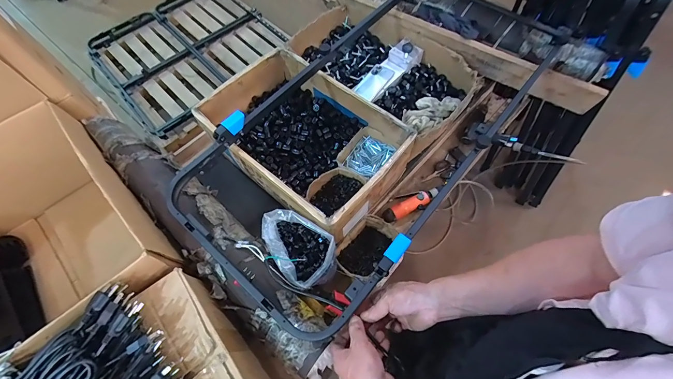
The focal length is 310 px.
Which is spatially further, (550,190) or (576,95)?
(550,190)

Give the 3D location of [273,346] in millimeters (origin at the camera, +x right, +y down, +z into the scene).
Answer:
(-119, 295, 580)

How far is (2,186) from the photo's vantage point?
2.740 ft

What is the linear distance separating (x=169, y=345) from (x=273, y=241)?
26.4 centimetres

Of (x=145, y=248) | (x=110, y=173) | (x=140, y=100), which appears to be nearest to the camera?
(x=145, y=248)

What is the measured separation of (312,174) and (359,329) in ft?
1.564

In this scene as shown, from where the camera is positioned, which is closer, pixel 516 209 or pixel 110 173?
pixel 110 173

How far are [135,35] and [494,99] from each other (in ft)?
7.831

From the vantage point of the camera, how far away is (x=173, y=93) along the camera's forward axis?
1945 mm

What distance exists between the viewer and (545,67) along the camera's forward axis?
835 millimetres

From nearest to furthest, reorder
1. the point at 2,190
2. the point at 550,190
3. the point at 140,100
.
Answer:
the point at 2,190, the point at 550,190, the point at 140,100

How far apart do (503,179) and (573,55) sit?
2.722 ft

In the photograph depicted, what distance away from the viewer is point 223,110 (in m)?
0.925

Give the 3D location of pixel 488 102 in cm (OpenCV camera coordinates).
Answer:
(54.0, -30.9, 109.6)

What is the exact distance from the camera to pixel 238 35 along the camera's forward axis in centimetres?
223.1

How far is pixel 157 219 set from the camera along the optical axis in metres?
0.722

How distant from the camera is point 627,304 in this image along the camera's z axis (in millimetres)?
252

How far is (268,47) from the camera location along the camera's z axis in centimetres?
219.4

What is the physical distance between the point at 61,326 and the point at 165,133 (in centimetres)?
139.7

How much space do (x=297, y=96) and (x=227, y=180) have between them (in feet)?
1.181

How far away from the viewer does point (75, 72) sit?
2132 mm

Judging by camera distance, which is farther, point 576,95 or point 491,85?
point 491,85

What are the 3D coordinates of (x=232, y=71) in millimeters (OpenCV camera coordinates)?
(-676, -766, 2004)
